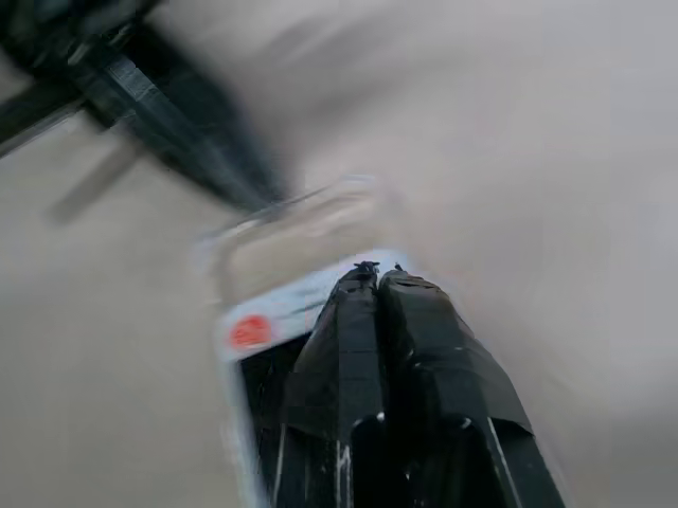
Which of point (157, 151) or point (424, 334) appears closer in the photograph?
point (424, 334)

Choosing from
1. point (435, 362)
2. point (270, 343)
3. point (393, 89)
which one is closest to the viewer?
point (435, 362)

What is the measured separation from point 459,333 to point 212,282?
0.287 feet

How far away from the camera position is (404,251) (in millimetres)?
126

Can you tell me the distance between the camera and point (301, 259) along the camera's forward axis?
0.430 feet

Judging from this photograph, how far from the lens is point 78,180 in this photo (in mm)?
156

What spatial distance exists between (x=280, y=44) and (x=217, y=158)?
69 mm

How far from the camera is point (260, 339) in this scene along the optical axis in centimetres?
12.1

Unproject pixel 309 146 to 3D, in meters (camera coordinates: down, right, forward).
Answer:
(-0.037, -0.008, 0.143)

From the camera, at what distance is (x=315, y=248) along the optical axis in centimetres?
13.2

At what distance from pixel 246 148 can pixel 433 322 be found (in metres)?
0.09

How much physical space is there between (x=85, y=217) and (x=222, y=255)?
5.8 centimetres

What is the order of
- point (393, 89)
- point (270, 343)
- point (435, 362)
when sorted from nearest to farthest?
point (435, 362) → point (270, 343) → point (393, 89)

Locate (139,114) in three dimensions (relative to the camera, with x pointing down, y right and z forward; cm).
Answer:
(-4.1, -5.6, 12.1)

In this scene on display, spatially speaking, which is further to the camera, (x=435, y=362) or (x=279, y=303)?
(x=279, y=303)

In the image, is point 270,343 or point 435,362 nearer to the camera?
point 435,362

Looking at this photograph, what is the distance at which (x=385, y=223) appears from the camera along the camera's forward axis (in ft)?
0.43

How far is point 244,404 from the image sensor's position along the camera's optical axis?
0.371 ft

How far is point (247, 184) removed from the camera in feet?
0.43

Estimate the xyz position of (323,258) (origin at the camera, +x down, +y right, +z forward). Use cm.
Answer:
(0.2, -0.3, 13.0)

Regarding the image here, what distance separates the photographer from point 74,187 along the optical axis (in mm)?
155

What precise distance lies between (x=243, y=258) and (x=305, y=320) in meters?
0.03

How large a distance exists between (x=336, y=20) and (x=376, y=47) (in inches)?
0.95
